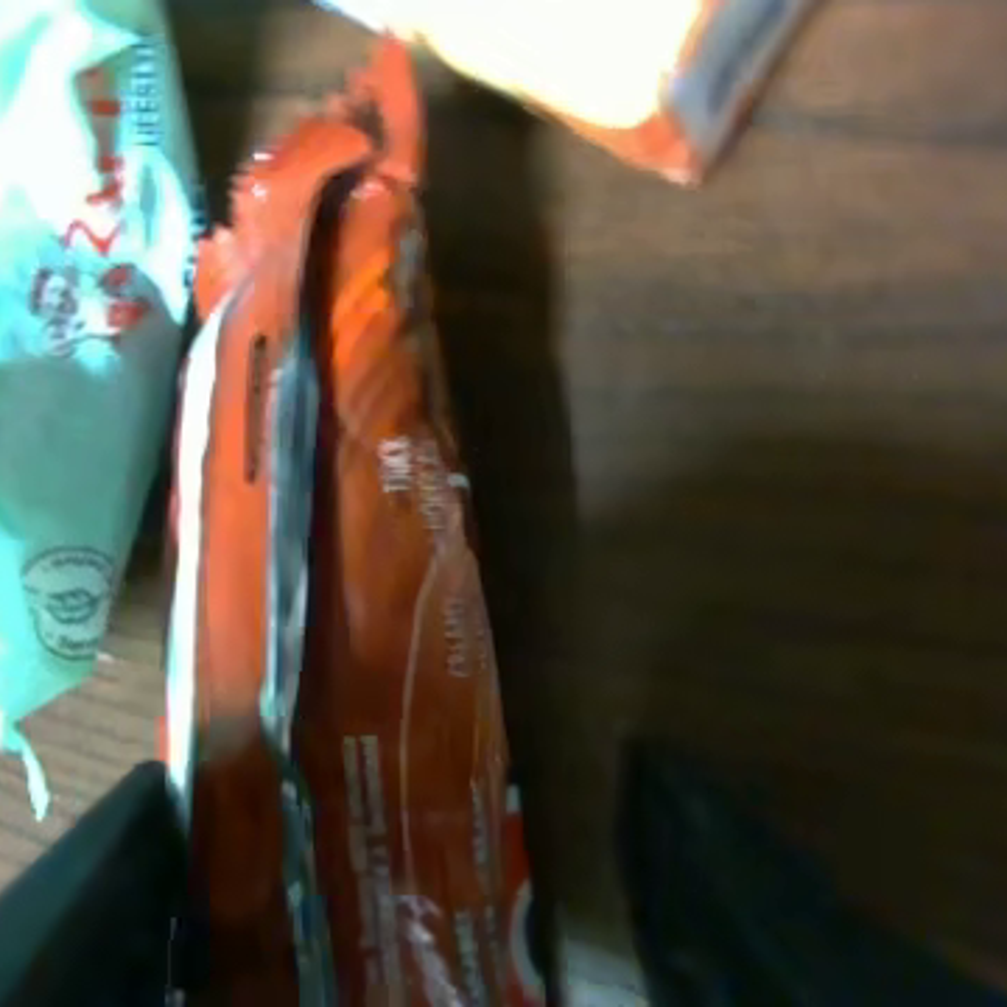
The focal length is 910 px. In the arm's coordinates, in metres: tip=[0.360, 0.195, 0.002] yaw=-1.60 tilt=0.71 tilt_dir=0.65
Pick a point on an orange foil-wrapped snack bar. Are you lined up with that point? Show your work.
Orange foil-wrapped snack bar: pixel (337, 737)
Going straight down, the gripper lands at: (378, 832)
Gap right in the image ≈ 0.004 m
Gap up in the image ≈ 0.012 m
Image right, in the arm's axes = (cos(yaw), sin(yaw)) = (cos(-1.60), sin(-1.60)) = (-0.029, -1.000)
Image up, in the arm's axes = (-sin(yaw), cos(yaw)) = (1.000, -0.029)
Move = gap right · image right + gap up · image up = 0.004 · (-0.029, -1.000) + 0.012 · (1.000, -0.029) = (0.012, -0.004) m
New position = tip + move = (0.360, 0.195) + (0.012, -0.004) = (0.372, 0.191) m
Length of the move = √(0.012² + (-0.004)²) = 0.013 m
Lined up (within 0.02 m)? 0.013 < 0.02, so yes
